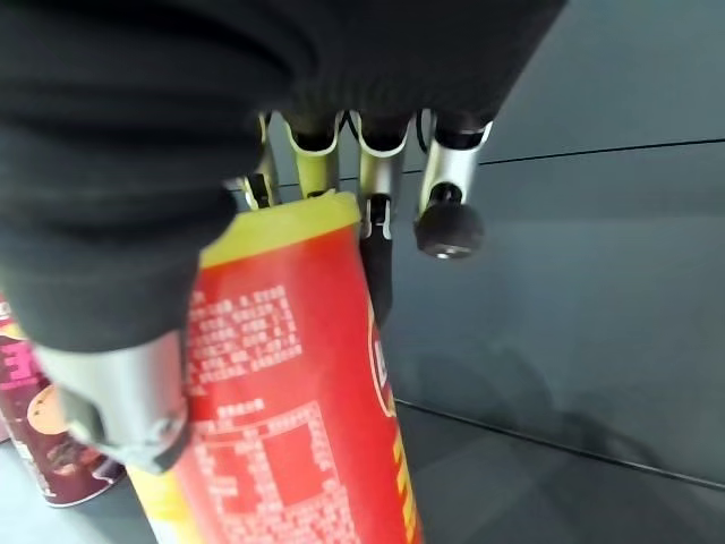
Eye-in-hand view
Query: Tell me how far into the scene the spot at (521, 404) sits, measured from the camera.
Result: 26.3 cm.
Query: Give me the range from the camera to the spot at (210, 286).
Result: 7.6 cm.
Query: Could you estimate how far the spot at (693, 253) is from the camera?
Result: 18.4 cm.
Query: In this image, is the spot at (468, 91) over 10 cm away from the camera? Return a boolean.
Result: False
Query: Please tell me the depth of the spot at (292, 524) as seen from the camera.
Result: 8.9 cm.
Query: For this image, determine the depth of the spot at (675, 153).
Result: 17.6 cm.
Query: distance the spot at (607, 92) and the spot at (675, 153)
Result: 4.5 cm.
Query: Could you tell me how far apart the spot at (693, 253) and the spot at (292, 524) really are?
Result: 22.8 cm.
